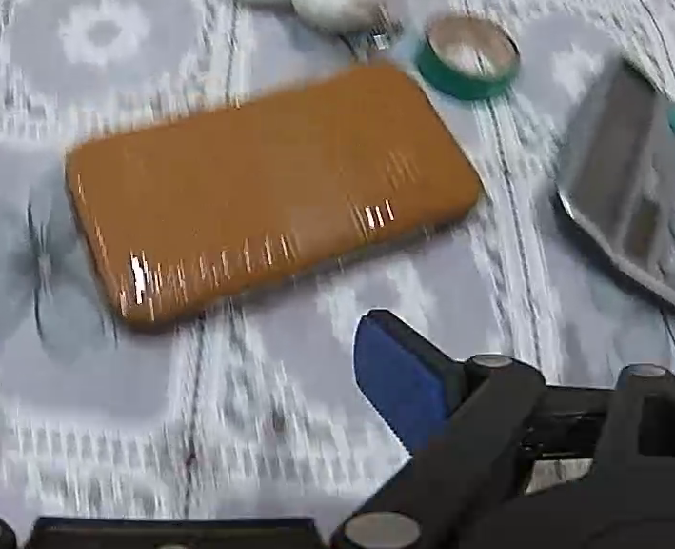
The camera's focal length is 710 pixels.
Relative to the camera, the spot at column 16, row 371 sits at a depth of 0.210 meters.
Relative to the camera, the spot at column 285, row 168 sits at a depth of 0.251 meters.
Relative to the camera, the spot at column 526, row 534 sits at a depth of 0.064 meters.
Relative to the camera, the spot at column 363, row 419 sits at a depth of 0.227 meters.
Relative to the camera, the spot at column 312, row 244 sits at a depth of 0.240 meters.
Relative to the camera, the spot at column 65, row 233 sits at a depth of 0.237 meters.
